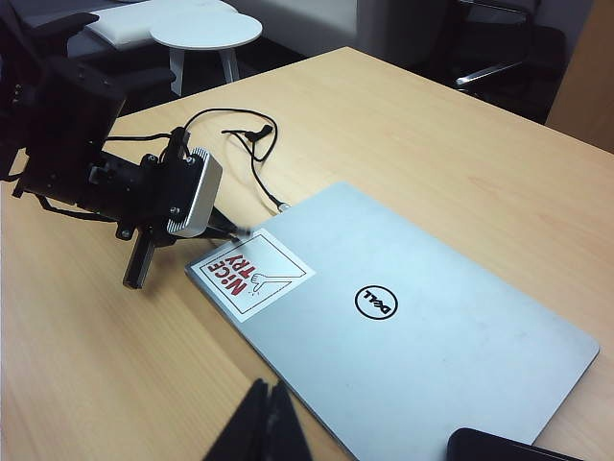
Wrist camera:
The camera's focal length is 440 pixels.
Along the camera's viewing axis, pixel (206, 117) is 72 centimetres out.
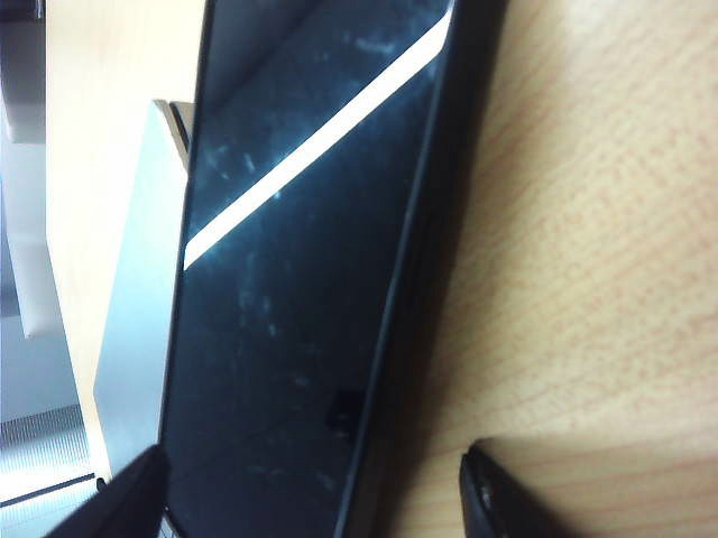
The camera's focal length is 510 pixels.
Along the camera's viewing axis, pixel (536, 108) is 8 centimetres out.
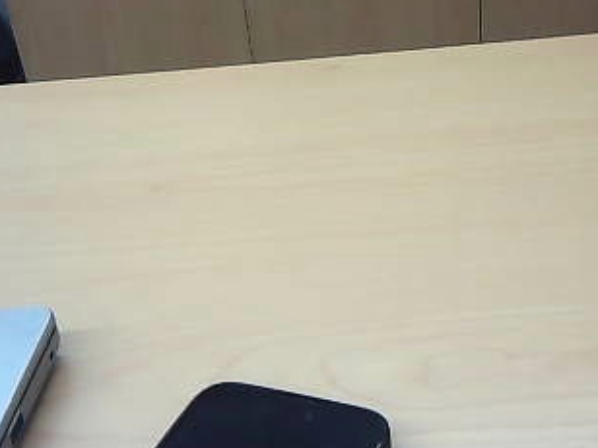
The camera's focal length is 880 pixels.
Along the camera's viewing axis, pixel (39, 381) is 38 centimetres out.
